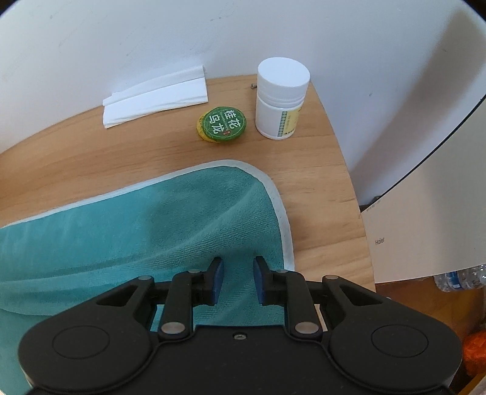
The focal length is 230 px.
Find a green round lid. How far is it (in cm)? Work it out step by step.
Position in the image: (223, 124)
Edge pixels: (201, 123), (246, 123)
Size in pixels = 246 - 201 = 45 px
Real size: about 4.4 cm
Distance from the camera = focal length * real size / size in pixels = 230 * 4.4 / 45 = 22.5 cm
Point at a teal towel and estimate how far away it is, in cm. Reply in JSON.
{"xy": [162, 227], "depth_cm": 19.3}
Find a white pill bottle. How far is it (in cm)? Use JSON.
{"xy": [282, 78], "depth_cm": 16.2}
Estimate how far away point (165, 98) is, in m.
0.23
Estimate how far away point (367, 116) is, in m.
0.33
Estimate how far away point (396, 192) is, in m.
0.34
